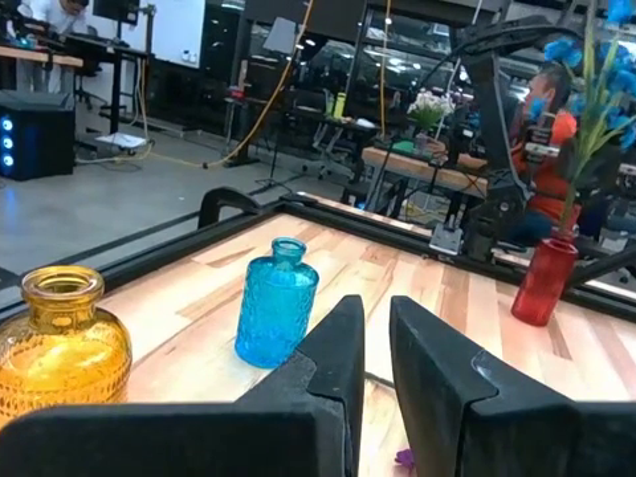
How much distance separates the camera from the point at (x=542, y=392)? ~5.9cm
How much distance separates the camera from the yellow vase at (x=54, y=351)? ~20.2cm
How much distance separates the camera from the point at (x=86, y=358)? ~20.6cm
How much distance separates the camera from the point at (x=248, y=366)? ~37.6cm
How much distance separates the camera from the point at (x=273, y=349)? ~36.8cm
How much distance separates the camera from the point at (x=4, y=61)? ~310.4cm
